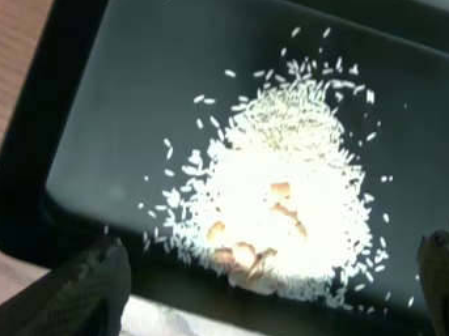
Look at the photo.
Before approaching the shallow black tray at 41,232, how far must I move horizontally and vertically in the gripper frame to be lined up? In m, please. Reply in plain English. To line the gripper up with the shallow black tray at 41,232 in its own frame, it should move 0.126 meters left and 0.093 meters down.
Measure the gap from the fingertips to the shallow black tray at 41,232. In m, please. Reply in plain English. From the end effector fingertips to the shallow black tray at 41,232 it is 0.190 meters.
